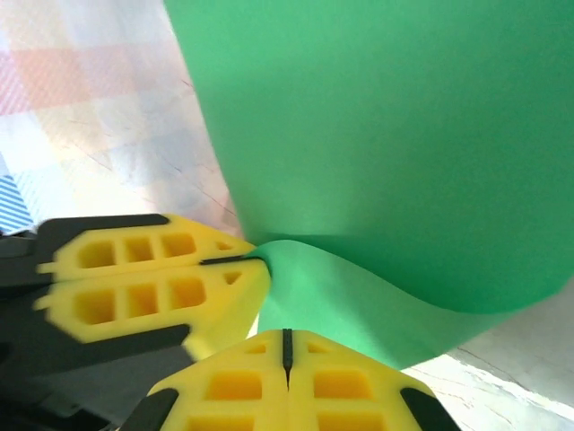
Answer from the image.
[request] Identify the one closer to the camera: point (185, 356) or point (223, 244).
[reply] point (185, 356)
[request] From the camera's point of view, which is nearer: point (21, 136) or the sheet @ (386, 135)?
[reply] sheet @ (386, 135)
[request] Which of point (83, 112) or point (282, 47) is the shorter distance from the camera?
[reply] point (282, 47)
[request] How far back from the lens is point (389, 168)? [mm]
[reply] 79
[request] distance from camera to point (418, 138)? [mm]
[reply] 72
